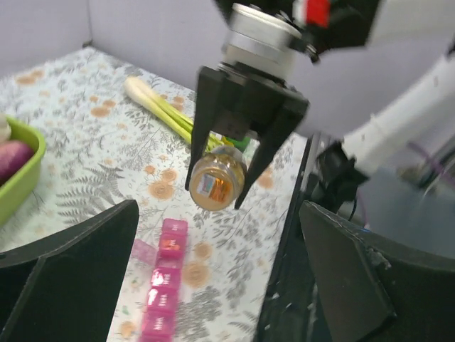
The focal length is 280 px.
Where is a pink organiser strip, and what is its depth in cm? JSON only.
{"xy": [158, 322], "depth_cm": 34.2}
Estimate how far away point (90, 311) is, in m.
0.10
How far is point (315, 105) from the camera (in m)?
0.75
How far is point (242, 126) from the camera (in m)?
0.30
